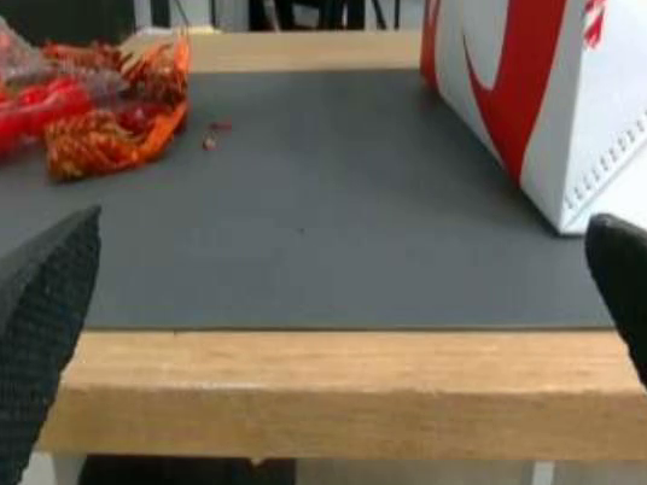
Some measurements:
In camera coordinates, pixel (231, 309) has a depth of 0.228 meters.
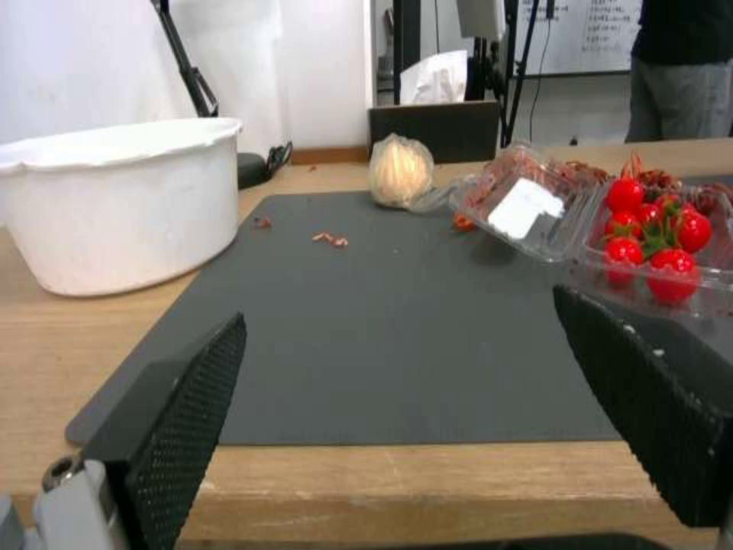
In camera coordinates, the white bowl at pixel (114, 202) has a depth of 0.290 meters.
